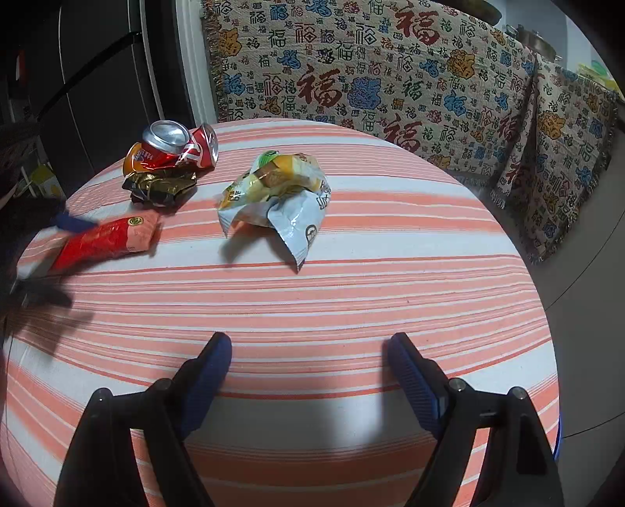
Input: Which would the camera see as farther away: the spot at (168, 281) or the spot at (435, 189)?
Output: The spot at (435, 189).
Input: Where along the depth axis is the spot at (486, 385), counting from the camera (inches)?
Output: 3.8 inches.
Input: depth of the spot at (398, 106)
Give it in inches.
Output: 20.6 inches.
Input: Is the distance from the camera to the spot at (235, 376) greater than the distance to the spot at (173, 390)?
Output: Yep.
